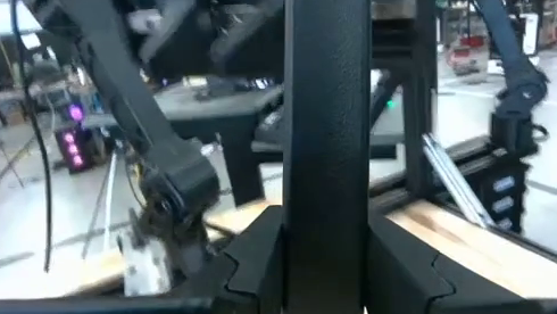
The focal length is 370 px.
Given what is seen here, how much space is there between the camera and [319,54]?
0.276ft

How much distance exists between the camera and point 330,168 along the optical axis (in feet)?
0.28

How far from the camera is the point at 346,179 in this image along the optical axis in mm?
85

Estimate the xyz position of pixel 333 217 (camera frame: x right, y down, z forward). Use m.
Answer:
(0.013, 0.014, 0.085)

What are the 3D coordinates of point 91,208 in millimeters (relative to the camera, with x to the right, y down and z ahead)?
(-1432, 396, 2833)

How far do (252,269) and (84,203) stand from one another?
3282mm

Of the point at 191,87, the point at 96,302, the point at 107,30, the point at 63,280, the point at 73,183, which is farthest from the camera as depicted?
the point at 73,183

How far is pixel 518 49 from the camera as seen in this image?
0.60m

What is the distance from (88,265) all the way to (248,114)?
15.52 inches

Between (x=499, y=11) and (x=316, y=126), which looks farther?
(x=499, y=11)

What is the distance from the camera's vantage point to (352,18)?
3.33 inches

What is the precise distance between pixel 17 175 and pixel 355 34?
4619 millimetres

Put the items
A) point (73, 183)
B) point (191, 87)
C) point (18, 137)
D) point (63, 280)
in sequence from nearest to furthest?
point (63, 280)
point (191, 87)
point (73, 183)
point (18, 137)

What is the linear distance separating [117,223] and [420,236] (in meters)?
2.45

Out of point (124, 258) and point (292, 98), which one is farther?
point (124, 258)

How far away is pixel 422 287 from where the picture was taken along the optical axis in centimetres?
6.1

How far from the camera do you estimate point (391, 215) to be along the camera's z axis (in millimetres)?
548

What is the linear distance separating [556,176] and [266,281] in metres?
2.71

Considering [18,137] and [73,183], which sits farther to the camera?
[18,137]

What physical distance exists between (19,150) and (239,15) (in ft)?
16.96

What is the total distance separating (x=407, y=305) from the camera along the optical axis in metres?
0.07

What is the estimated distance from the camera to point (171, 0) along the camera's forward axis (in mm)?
194

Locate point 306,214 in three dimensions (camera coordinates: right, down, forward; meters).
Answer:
(0.006, 0.013, 0.084)
